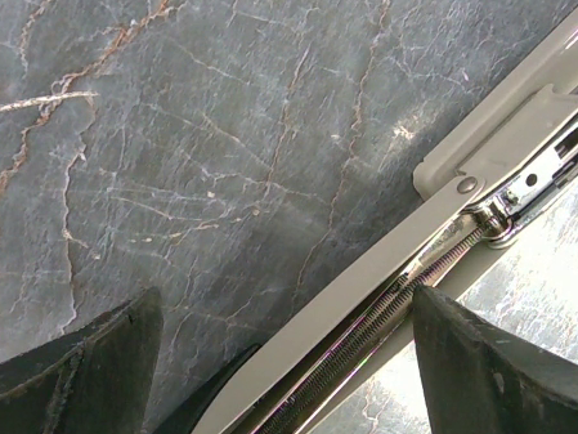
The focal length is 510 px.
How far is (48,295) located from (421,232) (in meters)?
0.108

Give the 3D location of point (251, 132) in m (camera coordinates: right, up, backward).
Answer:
(-0.011, 0.024, -0.147)

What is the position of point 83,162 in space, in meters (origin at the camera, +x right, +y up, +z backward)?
(-0.055, 0.014, -0.136)

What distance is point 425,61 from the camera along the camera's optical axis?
0.510 ft

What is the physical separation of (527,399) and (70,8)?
5.13 inches

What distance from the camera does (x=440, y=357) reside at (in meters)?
0.118

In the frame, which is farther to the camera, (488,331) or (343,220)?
(343,220)

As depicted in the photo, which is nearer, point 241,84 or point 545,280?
point 241,84

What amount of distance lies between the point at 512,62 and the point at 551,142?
0.117 feet

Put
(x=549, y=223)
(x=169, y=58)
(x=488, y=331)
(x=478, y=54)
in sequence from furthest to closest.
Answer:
(x=549, y=223)
(x=478, y=54)
(x=169, y=58)
(x=488, y=331)

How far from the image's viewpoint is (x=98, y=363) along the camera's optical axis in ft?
0.329

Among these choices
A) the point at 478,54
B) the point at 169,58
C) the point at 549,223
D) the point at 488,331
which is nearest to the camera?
the point at 488,331

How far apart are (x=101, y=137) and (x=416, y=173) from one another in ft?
0.314

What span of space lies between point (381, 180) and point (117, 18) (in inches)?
3.50

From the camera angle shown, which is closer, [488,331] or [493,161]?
[488,331]

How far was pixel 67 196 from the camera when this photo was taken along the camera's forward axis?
0.137 m

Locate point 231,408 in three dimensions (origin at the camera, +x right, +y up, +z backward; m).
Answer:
(-0.016, -0.054, -0.140)

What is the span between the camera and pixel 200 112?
141 millimetres

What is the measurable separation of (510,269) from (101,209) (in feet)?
0.475

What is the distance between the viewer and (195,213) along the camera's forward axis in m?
0.148

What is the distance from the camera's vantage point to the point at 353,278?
0.485 feet

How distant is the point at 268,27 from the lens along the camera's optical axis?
0.140m

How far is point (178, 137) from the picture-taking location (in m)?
0.141
